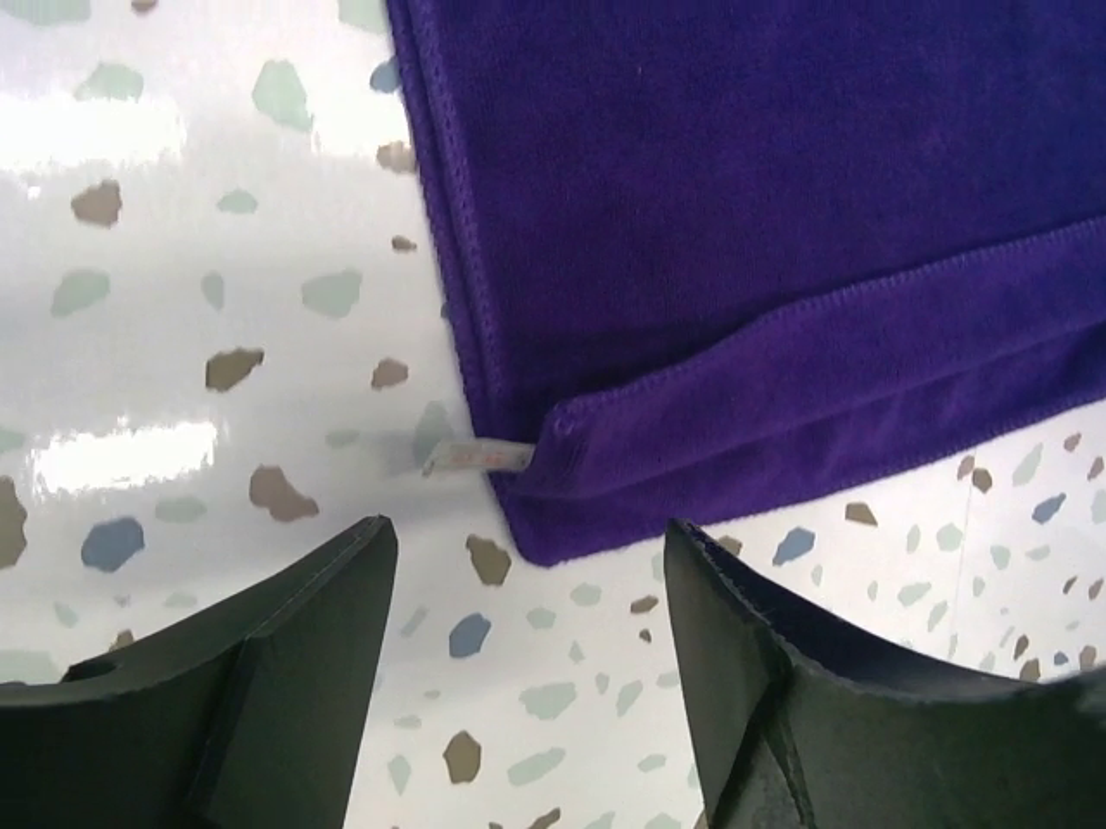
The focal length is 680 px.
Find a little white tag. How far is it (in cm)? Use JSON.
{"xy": [464, 455], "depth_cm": 18.9}
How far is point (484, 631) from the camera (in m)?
0.210
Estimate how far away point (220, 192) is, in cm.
15.6
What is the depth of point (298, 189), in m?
0.161
